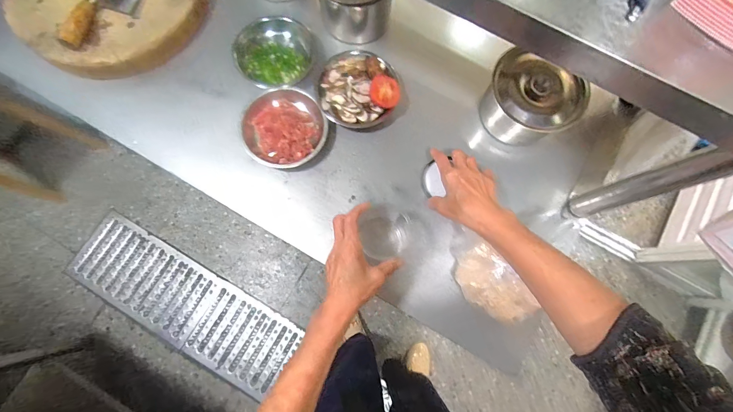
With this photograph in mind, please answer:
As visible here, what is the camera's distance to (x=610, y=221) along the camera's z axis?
1.519 metres

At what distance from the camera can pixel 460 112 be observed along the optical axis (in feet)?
2.018

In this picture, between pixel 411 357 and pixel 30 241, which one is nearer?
pixel 411 357

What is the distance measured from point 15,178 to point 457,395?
1909mm

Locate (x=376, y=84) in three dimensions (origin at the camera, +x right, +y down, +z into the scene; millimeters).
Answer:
(17, -206, 555)

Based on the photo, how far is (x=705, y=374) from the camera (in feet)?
0.825

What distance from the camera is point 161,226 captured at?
133.2 centimetres

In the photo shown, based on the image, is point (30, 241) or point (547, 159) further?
point (30, 241)

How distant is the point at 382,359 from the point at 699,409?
1124 mm

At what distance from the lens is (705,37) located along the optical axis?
1.000ft

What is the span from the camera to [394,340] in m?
1.270

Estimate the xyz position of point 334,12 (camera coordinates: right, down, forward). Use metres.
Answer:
(-0.057, -0.347, 0.586)

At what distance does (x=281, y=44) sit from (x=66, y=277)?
4.504ft

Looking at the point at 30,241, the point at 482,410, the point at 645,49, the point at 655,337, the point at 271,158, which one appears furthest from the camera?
the point at 30,241

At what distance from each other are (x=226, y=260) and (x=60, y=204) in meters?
0.733

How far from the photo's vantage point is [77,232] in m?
1.331

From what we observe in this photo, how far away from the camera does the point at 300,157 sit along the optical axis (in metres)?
0.565

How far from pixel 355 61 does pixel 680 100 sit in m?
0.460

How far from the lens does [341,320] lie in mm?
396

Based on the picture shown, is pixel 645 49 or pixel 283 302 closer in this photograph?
pixel 645 49

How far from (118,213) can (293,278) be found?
0.777m

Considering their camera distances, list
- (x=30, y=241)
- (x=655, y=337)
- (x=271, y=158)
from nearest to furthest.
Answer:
(x=655, y=337), (x=271, y=158), (x=30, y=241)

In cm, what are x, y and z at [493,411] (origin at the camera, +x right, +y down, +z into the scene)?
(46.8, 75.9, 120.8)
